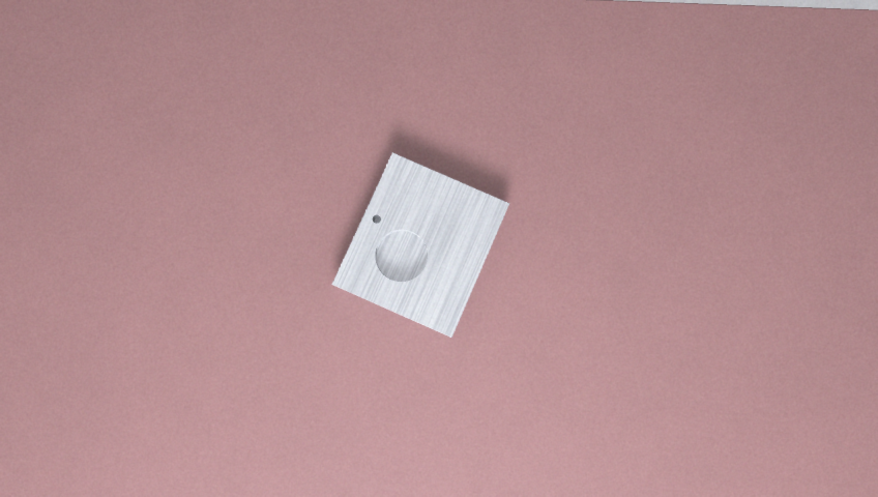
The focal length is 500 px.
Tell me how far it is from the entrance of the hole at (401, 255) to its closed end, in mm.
Roughly 7 mm.
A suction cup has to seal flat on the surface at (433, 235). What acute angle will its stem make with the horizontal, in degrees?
Roughly 90°.
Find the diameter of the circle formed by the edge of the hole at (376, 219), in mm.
Roughly 5 mm.
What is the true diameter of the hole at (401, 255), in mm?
Roughly 32 mm.
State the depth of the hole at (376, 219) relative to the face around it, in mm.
Roughly 10 mm.
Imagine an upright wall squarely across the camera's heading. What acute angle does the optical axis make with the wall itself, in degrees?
Roughly 6°.
